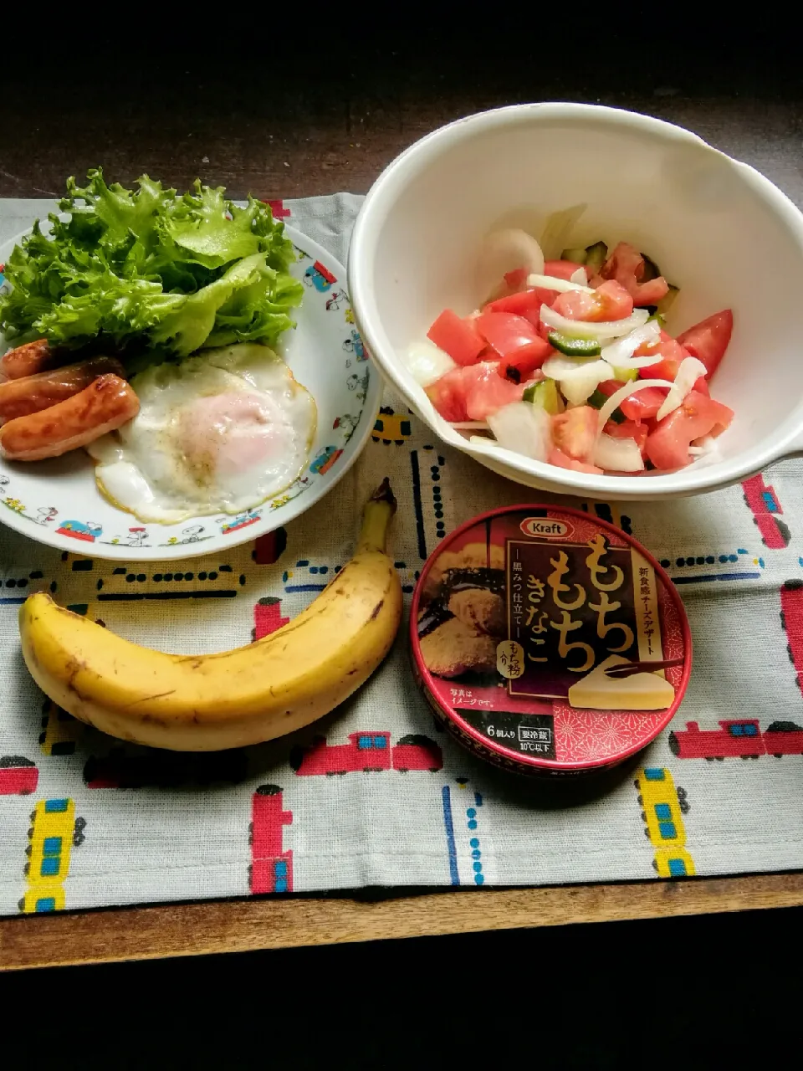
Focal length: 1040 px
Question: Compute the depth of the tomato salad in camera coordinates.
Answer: 40.7cm

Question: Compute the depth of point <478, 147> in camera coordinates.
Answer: 41.5cm

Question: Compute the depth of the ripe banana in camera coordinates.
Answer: 38.1cm

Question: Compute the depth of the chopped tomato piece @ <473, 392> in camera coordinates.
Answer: 40.5cm

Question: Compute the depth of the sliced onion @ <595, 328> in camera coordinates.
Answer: 41.5cm

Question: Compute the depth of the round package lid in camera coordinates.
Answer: 40.8cm

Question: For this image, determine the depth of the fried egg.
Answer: 43.6cm

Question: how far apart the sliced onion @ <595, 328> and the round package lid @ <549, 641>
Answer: 12.6cm

